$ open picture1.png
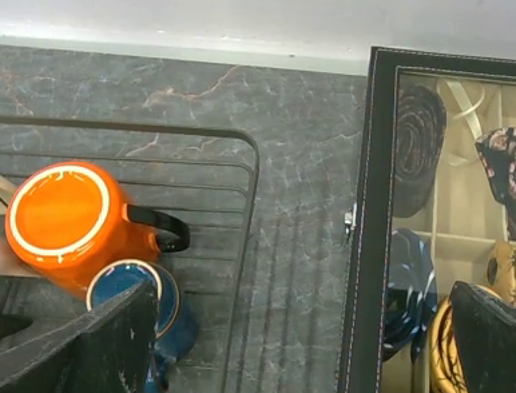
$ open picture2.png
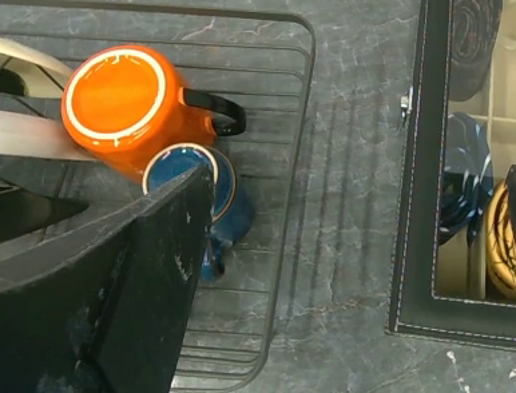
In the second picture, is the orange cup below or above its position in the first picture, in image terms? above
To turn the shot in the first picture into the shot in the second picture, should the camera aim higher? no
